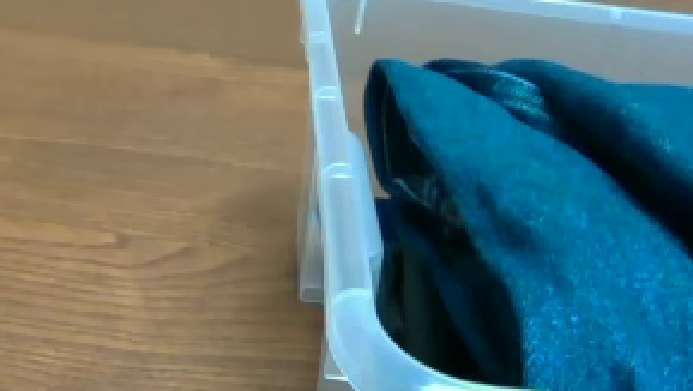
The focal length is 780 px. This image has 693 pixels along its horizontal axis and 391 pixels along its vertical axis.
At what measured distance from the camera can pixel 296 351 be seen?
1.147ft

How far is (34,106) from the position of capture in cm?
49.3

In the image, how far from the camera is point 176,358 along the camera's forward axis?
329mm

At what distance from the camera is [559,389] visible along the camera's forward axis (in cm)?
17.9

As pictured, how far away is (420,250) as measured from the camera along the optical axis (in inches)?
10.62

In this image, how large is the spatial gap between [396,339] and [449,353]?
0.056ft

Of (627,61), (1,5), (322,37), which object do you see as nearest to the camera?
(322,37)

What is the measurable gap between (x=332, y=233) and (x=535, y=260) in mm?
52

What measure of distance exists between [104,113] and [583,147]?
32.8 cm

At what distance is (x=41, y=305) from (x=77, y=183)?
10.6 centimetres

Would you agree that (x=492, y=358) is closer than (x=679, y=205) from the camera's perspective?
Yes

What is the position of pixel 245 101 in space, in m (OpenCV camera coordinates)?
(-0.073, -0.066, 0.549)

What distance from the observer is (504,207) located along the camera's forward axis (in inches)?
8.94

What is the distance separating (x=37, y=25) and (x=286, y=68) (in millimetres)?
209

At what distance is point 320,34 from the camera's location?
31.1 cm

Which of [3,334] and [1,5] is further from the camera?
[1,5]

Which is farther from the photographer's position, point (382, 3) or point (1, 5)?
point (1, 5)

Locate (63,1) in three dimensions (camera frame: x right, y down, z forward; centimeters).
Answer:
(-22.6, -15.6, 59.4)

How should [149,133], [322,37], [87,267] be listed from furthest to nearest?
[149,133] → [87,267] → [322,37]

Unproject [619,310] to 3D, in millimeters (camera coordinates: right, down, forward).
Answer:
(62, 27, 194)

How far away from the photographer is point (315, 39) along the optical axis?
0.31 m

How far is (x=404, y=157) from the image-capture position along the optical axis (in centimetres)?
29.8

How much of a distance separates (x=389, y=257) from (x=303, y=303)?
112 mm
